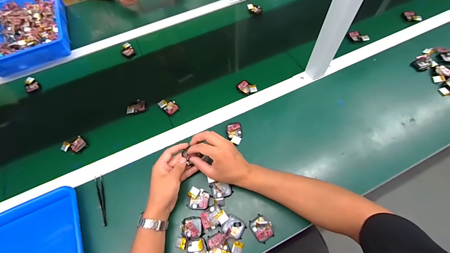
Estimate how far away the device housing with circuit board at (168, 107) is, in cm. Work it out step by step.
Opposite edges: (162, 99), (174, 114)
Actual size across the line of sight: about 5.1 cm
Size in the image = sqrt((174 - 162)^2 + (114 - 99)^2) = 19 px
Focal length: about 210 px
Depth = focal length * actual size / size in the image = 210 * 5.1 / 19 = 56.4 cm
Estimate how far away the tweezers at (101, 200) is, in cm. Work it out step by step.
Opposite edges: (97, 177), (106, 225)
Actual size across the line of sight: about 11.0 cm
Size in the image = sqrt((106 - 97)^2 + (225 - 177)^2) = 49 px
Depth = focal length * actual size / size in the image = 210 * 11.0 / 49 = 47.1 cm
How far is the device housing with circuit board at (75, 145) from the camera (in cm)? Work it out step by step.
Opposite edges: (62, 151), (85, 140)
Actual size across the line of sight: about 6.5 cm
Size in the image = sqrt((85 - 62)^2 + (151 - 140)^2) = 25 px
Depth = focal length * actual size / size in the image = 210 * 6.5 / 25 = 54.6 cm
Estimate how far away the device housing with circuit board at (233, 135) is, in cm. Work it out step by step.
Opposite edges: (236, 122), (236, 145)
Actual size across the line of sight: about 5.7 cm
Size in the image = 145 - 122 = 23 px
Depth = focal length * actual size / size in the image = 210 * 5.7 / 23 = 52.0 cm
